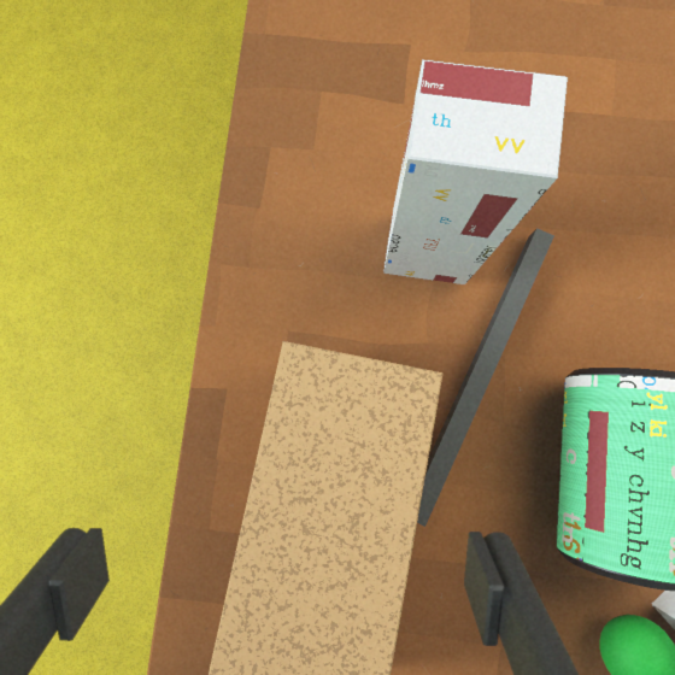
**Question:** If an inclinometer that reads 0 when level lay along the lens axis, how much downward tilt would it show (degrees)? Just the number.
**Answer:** 81

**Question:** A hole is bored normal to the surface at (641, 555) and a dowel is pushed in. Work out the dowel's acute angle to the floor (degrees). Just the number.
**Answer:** 71

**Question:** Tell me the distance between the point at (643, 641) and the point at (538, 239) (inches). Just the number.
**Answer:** 9.6

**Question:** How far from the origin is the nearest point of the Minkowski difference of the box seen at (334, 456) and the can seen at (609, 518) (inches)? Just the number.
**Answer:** 3.4

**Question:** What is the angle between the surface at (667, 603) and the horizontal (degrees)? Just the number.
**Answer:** 90

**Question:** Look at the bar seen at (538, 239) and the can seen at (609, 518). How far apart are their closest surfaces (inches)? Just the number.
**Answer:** 1.6

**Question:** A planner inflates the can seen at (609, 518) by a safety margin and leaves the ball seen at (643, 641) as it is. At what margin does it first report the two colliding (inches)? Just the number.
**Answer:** 1.2

